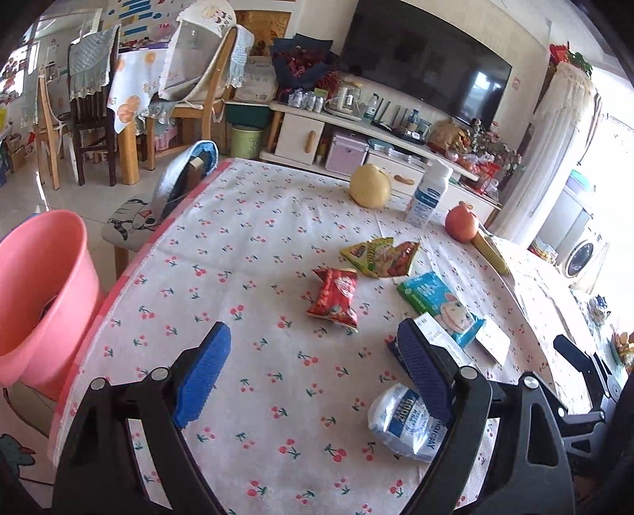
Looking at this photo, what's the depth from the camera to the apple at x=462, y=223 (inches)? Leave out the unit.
17.0
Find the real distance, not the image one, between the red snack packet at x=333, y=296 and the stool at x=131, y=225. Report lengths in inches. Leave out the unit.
23.1
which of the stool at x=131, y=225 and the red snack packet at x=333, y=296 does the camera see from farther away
stool
